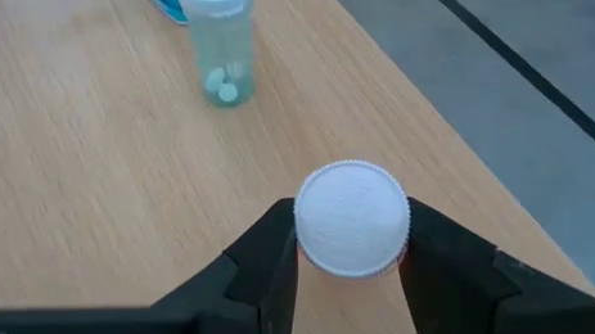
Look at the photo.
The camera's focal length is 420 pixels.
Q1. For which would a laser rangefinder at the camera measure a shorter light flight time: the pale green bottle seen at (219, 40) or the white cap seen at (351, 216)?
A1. the white cap

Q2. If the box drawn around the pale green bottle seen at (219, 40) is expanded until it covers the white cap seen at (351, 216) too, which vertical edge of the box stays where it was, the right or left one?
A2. left

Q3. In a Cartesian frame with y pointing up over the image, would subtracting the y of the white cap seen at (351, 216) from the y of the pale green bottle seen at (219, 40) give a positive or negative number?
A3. positive

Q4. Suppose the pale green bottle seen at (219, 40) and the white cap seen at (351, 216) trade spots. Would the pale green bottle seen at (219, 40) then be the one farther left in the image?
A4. no

